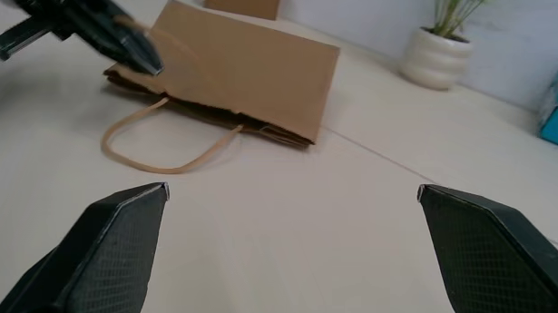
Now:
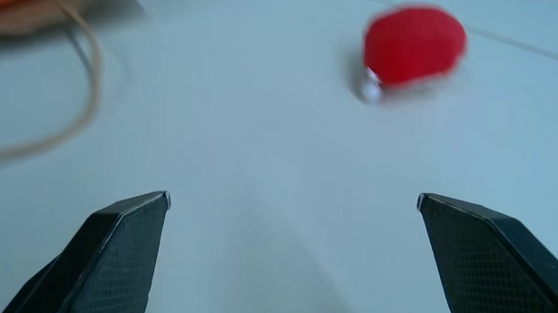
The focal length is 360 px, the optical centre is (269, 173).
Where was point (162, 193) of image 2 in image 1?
on the gripper
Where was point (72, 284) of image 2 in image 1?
on the gripper
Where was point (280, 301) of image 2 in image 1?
out of view
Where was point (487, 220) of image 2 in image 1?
on the gripper
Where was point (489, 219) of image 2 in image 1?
on the gripper
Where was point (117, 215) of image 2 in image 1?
on the gripper
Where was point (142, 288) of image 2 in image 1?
on the gripper
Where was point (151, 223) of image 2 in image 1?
on the gripper
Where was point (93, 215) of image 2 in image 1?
on the gripper
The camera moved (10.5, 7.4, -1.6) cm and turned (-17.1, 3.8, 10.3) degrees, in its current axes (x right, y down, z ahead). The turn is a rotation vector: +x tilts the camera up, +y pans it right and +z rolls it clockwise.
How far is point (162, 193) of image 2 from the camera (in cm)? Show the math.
Same point in image 1: it moves with the camera, so can't triangulate
Depth by eye ≈ 10.1 cm
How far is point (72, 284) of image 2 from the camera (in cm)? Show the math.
Same point in image 1: it moves with the camera, so can't triangulate
Depth by eye ≈ 5.8 cm
